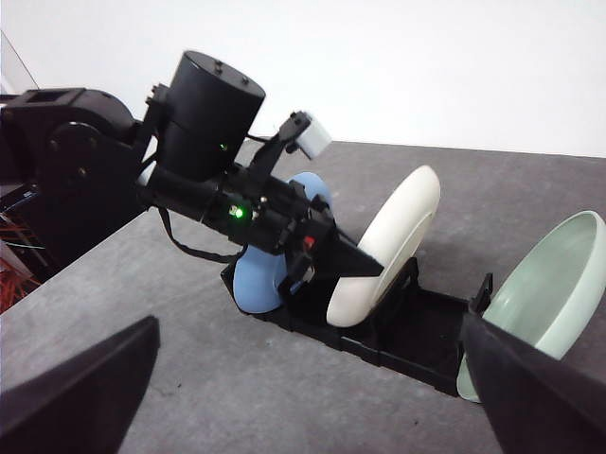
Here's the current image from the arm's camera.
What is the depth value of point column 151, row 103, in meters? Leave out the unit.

0.315

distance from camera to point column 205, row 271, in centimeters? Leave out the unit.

73.3

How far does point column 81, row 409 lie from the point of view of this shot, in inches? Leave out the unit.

3.3

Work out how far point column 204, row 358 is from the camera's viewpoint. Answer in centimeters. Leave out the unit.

57.1

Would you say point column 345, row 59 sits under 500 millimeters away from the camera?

no

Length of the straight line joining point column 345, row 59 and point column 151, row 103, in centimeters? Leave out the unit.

62.0

